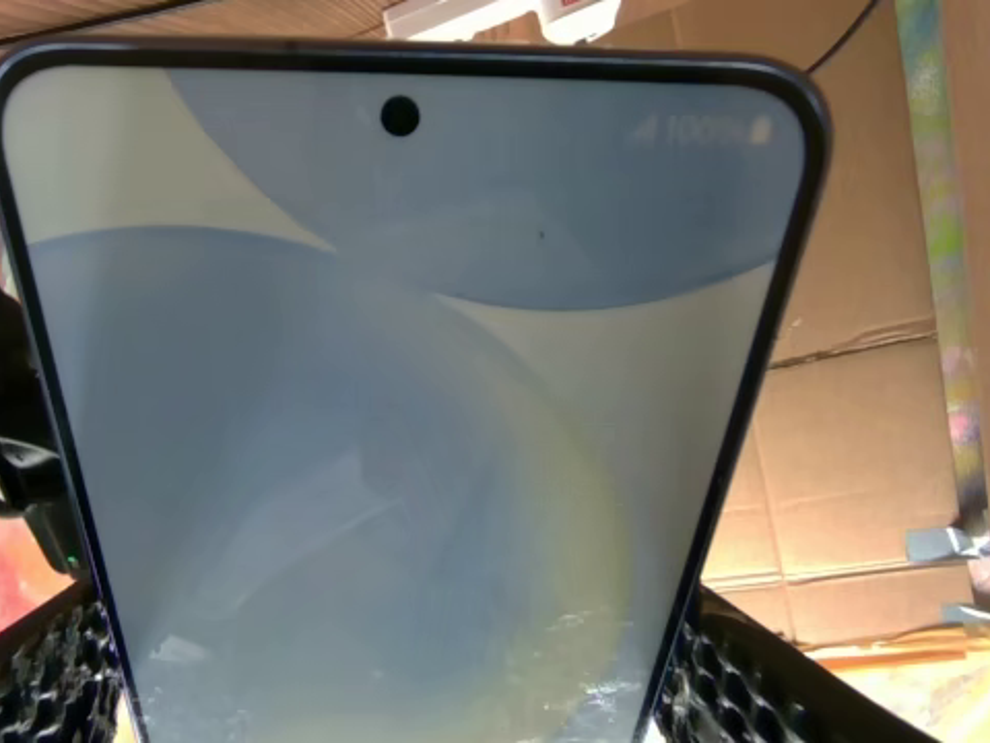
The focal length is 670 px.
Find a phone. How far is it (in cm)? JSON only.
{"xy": [405, 267], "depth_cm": 6.2}
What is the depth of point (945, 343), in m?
0.79
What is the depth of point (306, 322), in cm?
6.4
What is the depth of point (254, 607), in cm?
8.4
